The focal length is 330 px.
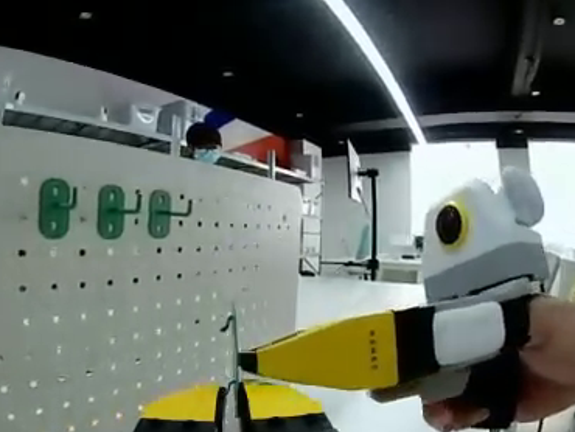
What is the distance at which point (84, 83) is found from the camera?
2.365 m

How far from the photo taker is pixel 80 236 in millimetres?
214

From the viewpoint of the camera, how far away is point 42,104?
79.64 inches

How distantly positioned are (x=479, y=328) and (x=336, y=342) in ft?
0.190

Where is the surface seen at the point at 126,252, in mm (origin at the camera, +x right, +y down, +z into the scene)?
(-134, 30, 252)

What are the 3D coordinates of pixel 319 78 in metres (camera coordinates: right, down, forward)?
(0.425, -1.616, 3.657)

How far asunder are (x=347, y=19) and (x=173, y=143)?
1.732m

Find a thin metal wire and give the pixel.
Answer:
(235, 351)

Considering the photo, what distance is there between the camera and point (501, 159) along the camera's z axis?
4731 mm

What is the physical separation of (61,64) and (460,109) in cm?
510.3

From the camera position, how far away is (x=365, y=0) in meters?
2.340

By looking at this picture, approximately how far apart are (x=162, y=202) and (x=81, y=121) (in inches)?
90.72

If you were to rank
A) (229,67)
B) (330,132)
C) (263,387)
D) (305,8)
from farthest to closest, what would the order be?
(330,132), (229,67), (305,8), (263,387)

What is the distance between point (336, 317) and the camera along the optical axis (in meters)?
1.122

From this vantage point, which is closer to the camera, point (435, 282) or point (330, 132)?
point (435, 282)

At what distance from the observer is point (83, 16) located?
6.019 feet

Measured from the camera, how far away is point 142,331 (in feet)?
0.861

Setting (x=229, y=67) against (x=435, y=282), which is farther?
(x=229, y=67)
